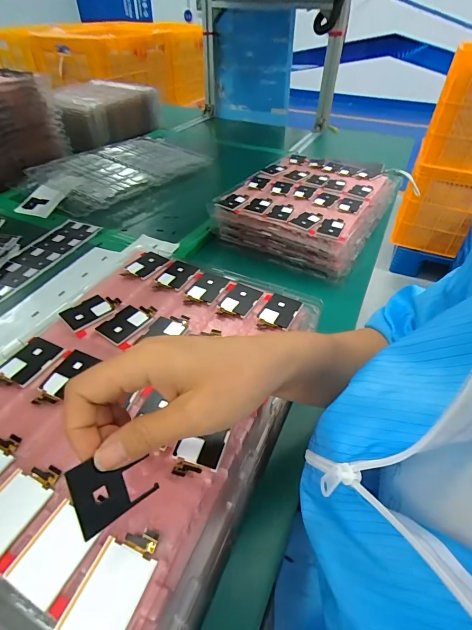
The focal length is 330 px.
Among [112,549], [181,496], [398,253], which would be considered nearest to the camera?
[112,549]

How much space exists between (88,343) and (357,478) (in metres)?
0.265

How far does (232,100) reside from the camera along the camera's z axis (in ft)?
3.847

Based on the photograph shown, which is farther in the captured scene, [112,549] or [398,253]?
[398,253]

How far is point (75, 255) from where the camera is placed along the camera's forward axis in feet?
1.771

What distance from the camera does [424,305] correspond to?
26.7 centimetres

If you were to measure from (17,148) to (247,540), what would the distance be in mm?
850

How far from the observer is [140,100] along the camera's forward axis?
3.184ft

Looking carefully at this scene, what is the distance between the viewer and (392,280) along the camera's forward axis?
1733 millimetres

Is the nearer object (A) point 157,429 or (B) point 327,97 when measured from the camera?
(A) point 157,429

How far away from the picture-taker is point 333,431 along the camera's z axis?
198mm

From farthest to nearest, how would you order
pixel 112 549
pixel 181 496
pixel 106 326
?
pixel 106 326
pixel 181 496
pixel 112 549

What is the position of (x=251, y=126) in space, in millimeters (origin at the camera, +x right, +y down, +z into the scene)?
(55, -662, 1172)

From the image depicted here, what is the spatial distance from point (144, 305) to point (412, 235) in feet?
4.944

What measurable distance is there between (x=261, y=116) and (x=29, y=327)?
1.096 m

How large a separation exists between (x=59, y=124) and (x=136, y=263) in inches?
23.73

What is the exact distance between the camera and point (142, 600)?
187 mm

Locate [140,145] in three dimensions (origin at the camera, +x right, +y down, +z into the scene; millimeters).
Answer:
(-238, -422, 831)

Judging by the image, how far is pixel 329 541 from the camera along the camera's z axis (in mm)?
201

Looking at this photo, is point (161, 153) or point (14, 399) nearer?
point (14, 399)

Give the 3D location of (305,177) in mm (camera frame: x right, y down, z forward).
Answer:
(137, -271, 655)

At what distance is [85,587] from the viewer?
187mm

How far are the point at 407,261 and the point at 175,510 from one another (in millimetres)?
1689
